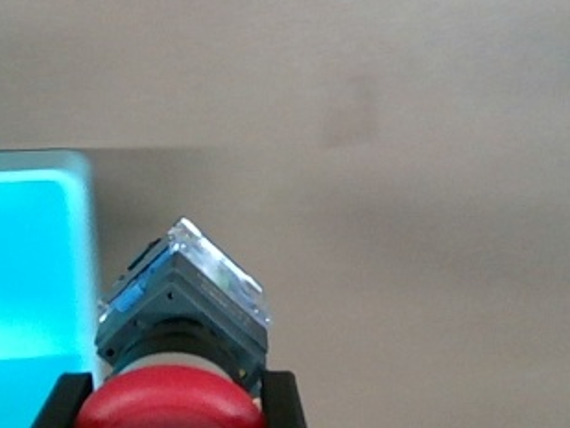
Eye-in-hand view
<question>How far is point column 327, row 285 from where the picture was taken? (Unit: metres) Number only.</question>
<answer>0.320</answer>
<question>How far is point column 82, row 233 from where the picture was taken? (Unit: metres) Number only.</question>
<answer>0.231</answer>
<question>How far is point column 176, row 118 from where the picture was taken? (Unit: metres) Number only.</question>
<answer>0.288</answer>
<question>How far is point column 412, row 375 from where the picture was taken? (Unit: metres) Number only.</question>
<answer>0.339</answer>
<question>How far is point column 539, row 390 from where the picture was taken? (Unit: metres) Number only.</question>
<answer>0.351</answer>
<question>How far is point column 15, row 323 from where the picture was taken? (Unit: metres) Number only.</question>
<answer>0.301</answer>
